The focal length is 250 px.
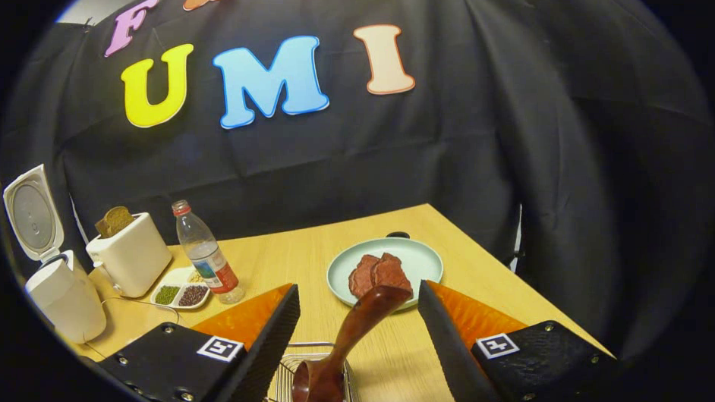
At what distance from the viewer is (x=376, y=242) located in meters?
0.50

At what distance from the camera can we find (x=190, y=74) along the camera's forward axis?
0.59m

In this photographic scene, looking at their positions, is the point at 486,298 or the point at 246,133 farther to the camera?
the point at 246,133

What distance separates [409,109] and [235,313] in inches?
32.19

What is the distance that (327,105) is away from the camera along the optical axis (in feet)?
2.42

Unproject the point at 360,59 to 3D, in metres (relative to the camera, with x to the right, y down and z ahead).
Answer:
(0.010, -0.546, 0.699)

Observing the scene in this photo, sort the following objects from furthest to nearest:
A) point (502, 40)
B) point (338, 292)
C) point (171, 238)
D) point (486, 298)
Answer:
point (171, 238)
point (502, 40)
point (338, 292)
point (486, 298)

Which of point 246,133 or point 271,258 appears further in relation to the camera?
point 246,133

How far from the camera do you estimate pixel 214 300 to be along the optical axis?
0.39 metres

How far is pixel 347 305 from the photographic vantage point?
368mm

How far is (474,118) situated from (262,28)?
0.84m

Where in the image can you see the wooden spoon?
[344,347]

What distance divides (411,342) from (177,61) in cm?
110.8

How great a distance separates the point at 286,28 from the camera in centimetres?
62.1

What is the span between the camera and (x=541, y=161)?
0.52m

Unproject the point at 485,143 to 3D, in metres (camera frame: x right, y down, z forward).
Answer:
(0.425, -0.208, 0.703)

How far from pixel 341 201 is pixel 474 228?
0.48 m

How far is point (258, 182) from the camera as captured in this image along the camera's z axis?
0.78 meters
